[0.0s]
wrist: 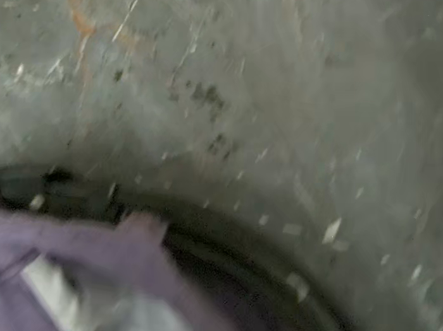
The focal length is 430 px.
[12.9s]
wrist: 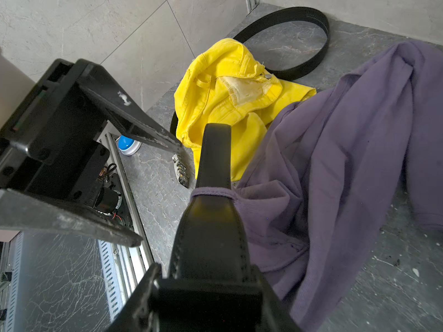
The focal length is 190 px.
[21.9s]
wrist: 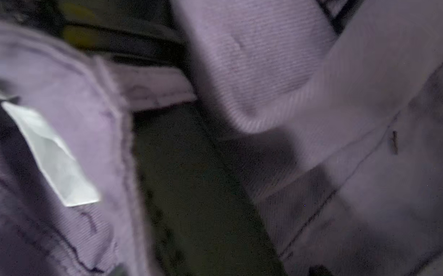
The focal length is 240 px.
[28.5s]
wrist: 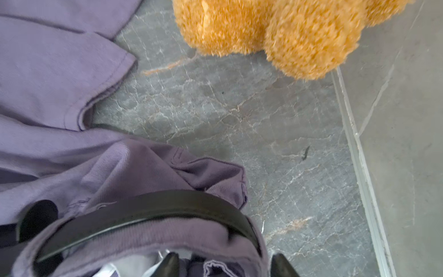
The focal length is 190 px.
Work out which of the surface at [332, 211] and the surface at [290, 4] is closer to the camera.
surface at [290, 4]
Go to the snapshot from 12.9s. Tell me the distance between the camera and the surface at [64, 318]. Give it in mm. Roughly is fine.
430
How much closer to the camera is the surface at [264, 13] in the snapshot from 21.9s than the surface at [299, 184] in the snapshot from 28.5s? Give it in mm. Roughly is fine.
159
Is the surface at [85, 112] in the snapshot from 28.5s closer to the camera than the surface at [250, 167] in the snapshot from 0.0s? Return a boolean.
false
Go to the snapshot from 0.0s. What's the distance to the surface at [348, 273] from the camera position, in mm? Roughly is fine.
185
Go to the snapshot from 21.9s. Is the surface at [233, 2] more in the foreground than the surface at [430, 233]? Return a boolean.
true
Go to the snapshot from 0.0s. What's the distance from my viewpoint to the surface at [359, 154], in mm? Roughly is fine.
181
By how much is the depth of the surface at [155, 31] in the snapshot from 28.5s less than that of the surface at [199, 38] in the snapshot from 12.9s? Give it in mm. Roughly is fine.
401
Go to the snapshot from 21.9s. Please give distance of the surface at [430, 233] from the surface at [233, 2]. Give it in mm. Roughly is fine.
142
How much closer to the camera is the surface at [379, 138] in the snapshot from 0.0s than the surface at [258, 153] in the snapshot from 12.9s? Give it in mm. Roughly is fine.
211
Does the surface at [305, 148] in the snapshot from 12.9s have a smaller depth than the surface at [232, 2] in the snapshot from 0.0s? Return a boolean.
false
